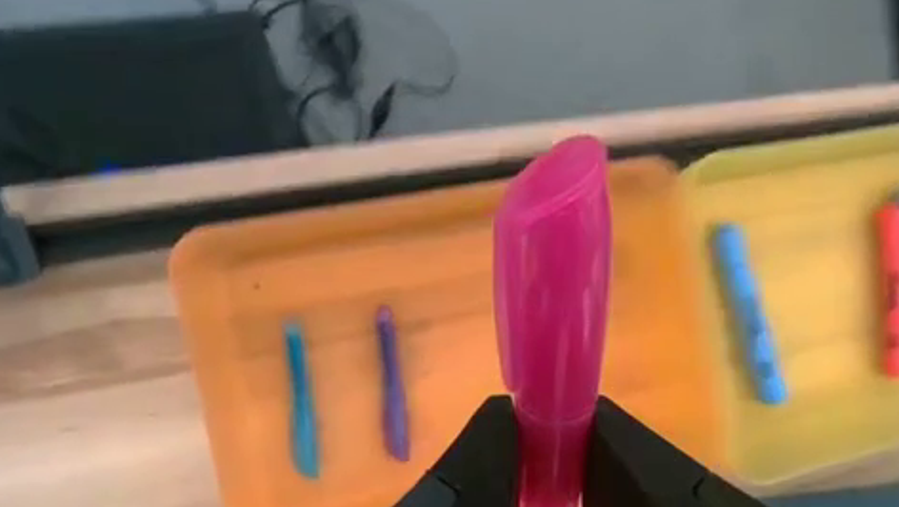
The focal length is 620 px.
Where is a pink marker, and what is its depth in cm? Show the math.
Pixel: (547, 317)
Edge pixels: (501, 365), (600, 365)
Size in pixels = 600 - 501 = 99 px
True size ≈ 1.4 cm
Depth = focal length * true size / size in pixels = 620 * 1.4 / 99 = 8.8 cm
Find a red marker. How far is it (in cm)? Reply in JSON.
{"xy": [894, 286], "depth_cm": 41.8}
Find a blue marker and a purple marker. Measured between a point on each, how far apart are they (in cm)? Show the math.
Blue marker: at (299, 397), depth ≈ 33.9 cm
Purple marker: at (391, 378), depth ≈ 35.1 cm
Difference in the image plane ≈ 4.9 cm
Depth difference = 35.1 - 33.9 = 1.2 cm
Distance = sqrt(difference in the image plane^2 + depth difference^2) = sqrt(4.9^2 + 1.2^2) = 5.0 cm
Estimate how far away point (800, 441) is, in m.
0.419
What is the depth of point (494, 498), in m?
0.069
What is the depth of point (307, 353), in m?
0.344
